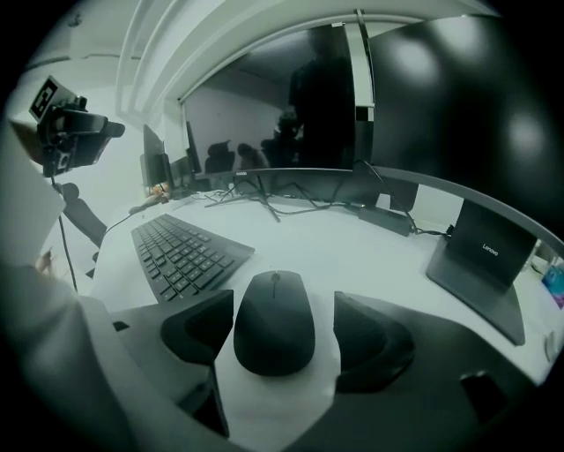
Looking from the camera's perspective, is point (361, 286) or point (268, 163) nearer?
point (361, 286)

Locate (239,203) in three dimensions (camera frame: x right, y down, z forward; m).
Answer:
(-0.159, -0.081, 0.462)

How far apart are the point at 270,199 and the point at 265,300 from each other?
42.2cm

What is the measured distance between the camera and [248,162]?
14.03 inches

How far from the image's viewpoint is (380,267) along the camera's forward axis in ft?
0.531

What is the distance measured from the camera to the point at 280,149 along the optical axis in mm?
297

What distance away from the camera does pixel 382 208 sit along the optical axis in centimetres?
29.7

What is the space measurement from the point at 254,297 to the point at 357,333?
82 mm

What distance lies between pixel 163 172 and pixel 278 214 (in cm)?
87.4

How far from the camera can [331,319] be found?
0.109 m

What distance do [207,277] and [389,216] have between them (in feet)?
1.176

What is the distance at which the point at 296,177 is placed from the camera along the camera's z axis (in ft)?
1.432

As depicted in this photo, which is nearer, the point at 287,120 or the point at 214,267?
the point at 214,267

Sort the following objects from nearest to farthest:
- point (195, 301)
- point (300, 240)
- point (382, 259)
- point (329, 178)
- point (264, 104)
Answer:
point (195, 301), point (382, 259), point (300, 240), point (264, 104), point (329, 178)

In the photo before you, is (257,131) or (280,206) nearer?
(257,131)

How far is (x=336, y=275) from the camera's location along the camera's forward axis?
158 mm

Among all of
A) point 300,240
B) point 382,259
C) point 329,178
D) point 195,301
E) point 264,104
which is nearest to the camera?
point 195,301

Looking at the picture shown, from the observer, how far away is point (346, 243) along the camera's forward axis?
0.221m

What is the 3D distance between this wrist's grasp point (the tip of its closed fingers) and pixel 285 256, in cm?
9.4

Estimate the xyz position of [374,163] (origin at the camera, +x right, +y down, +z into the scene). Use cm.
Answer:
(18.1, -12.3, 22.0)

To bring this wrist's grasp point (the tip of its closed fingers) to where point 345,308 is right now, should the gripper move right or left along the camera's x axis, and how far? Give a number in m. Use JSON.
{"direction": "right", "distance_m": 0.052}

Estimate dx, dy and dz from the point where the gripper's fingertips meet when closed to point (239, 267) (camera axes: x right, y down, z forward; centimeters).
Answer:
(-5.5, 0.5, 7.2)

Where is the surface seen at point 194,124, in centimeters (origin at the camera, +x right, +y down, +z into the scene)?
(-35.0, -39.6, 38.9)

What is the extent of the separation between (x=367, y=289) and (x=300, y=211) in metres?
0.260

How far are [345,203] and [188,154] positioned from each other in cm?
173.8

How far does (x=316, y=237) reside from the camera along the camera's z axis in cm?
24.4

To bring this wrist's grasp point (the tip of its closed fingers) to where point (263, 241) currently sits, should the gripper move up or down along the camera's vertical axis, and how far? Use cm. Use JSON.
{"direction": "up", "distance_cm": 2.5}
